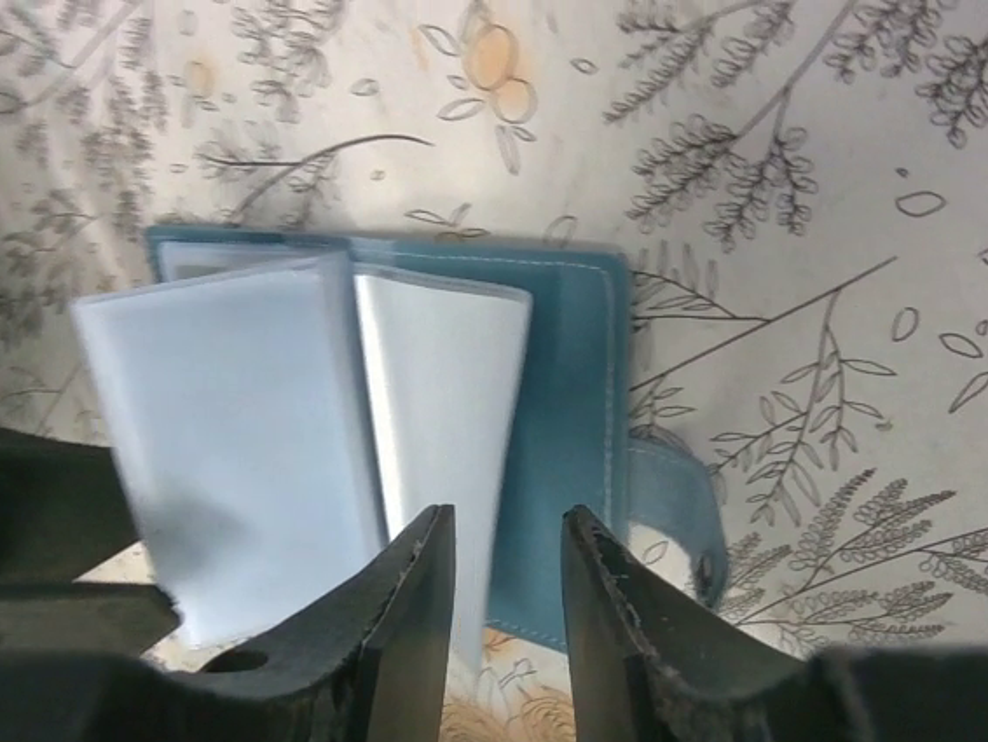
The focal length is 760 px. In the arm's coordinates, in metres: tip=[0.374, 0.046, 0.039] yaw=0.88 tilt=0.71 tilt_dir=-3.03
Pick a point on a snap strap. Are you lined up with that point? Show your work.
Snap strap: pixel (679, 515)
Where the gripper would land if it went straight down: (587, 454)
Gap right in the picture ≈ 0.022 m
Gap up in the picture ≈ -0.010 m
Picture right, in the arm's axes = (cos(yaw), sin(yaw)) = (cos(0.88), sin(0.88)) = (0.637, 0.771)
Picture up, in the arm's axes = (-sin(yaw), cos(yaw)) = (-0.771, 0.637)
Move = gap right * picture right + gap up * picture up = 0.022 * (0.637, 0.771) + (-0.010) * (-0.771, 0.637) = (0.022, 0.011) m
Target = tip + move = (0.374, 0.046) + (0.022, 0.011) = (0.396, 0.057) m
Length of the move = sqrt(0.022^2 + 0.011^2) = 0.025 m
Lined up (within 0.02 m)? 0.025 >= 0.02, so no
